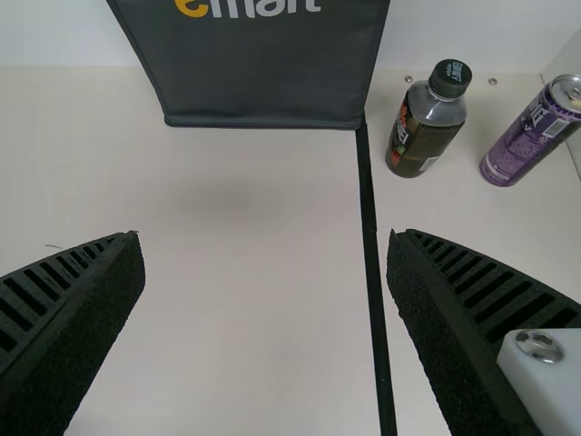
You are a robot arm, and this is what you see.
Judging by the image, how wide do you think the bottle is?
[A] 0.072 m [B] 0.147 m
Answer: [A]
Give me the direct distance from the purple can located at (530,132) to the black strip located at (372,263).
[A] 0.170 m [B] 0.243 m
Answer: [B]
